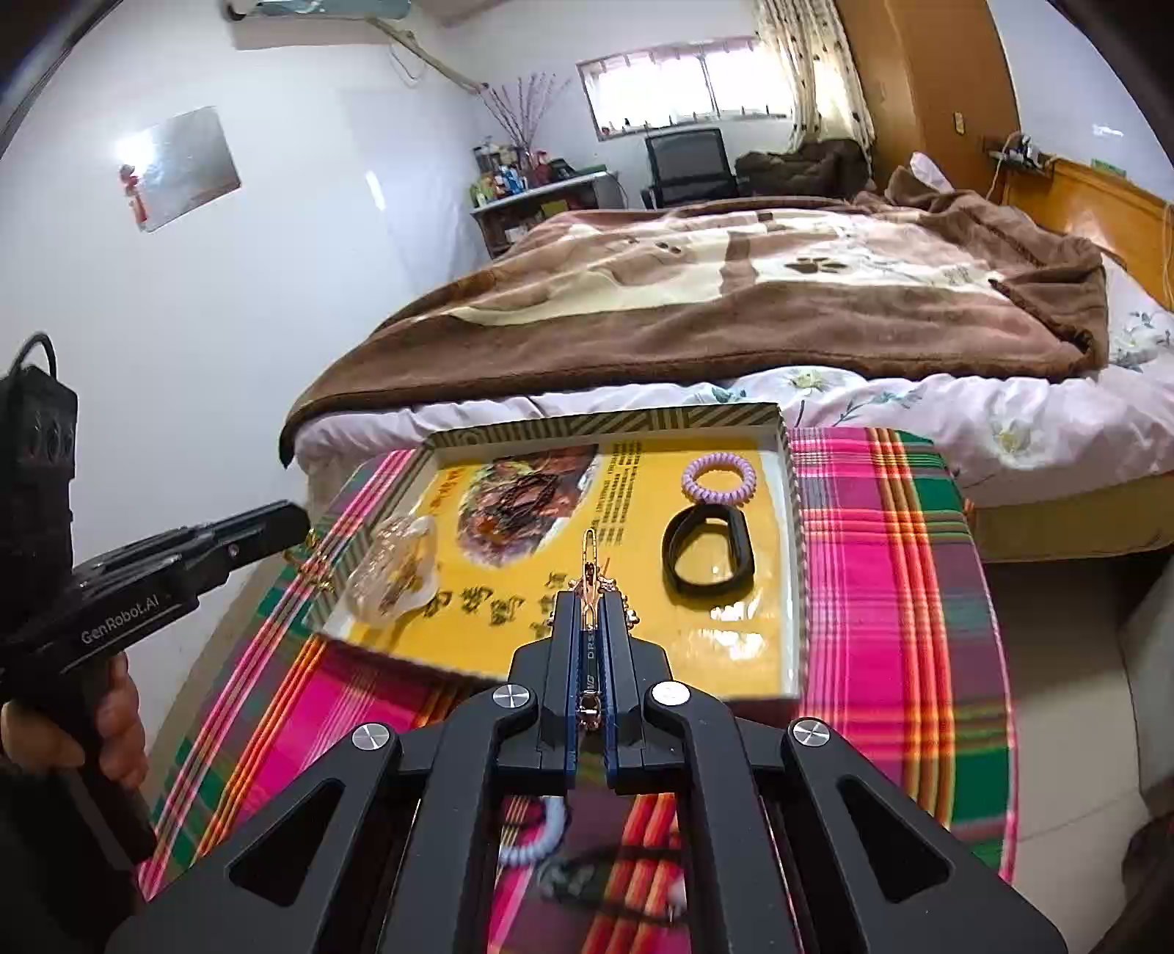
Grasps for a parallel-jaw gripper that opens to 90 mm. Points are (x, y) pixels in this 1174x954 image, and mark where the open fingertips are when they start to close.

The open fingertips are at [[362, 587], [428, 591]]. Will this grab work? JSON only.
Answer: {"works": true}

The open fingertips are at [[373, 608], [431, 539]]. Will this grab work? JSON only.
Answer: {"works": false, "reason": "too_narrow"}

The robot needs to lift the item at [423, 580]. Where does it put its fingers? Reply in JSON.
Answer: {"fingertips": [[343, 616], [409, 641]]}

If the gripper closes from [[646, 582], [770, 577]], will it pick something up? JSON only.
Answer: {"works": true}

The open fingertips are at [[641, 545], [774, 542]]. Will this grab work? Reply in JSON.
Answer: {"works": true}

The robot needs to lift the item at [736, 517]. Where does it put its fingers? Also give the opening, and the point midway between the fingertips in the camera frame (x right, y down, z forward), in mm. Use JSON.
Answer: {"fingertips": [[647, 562], [765, 549]], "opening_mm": 75, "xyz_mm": [76, 39, 271]}

